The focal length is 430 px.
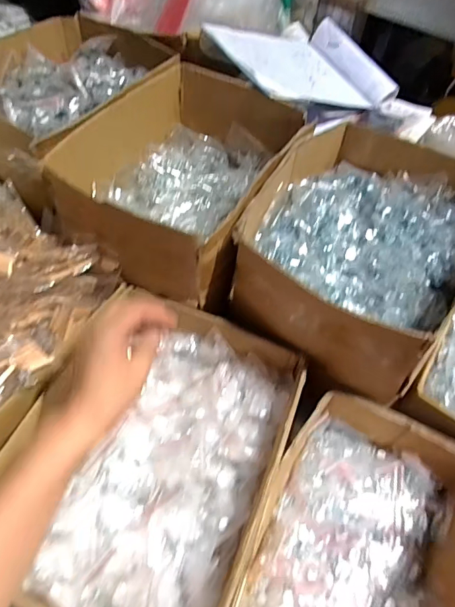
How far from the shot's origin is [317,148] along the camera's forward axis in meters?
0.619

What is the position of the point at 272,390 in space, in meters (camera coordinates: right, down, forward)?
(0.059, 0.116, 0.572)

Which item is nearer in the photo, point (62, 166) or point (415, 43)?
point (62, 166)

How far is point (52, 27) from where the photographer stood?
2.457ft

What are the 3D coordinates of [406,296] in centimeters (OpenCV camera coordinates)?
(22.7, -0.9, 54.7)

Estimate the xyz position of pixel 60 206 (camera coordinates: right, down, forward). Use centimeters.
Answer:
(-21.7, -12.6, 55.9)

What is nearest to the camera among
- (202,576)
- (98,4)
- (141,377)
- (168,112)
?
(141,377)

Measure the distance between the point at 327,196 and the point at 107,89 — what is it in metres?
0.390

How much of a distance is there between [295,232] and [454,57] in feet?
2.262

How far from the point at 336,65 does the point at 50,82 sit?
1.725ft

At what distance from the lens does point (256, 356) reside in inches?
22.75

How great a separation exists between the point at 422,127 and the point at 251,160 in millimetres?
348

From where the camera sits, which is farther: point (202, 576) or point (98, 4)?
point (98, 4)

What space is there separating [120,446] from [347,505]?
0.940 feet

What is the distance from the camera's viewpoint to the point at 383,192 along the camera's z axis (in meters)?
0.641

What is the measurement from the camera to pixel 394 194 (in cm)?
63.6

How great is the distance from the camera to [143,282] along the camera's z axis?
57.5 centimetres

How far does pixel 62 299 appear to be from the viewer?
1.762 feet

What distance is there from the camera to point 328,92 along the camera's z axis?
2.508 feet

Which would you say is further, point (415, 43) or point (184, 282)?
point (415, 43)

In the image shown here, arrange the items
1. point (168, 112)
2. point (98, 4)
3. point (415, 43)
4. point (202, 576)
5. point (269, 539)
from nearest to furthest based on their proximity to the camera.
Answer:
point (202, 576) → point (269, 539) → point (168, 112) → point (98, 4) → point (415, 43)

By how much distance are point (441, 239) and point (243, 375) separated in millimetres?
334

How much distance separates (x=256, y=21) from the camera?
0.816 meters
